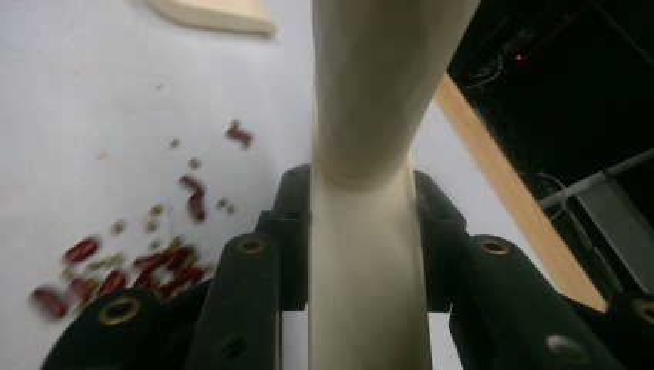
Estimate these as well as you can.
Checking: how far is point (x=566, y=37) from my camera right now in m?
1.460
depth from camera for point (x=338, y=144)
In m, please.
0.085
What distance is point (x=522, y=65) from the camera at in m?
1.632
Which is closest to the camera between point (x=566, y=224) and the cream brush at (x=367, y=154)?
cream brush at (x=367, y=154)
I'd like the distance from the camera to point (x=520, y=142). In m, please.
1.615
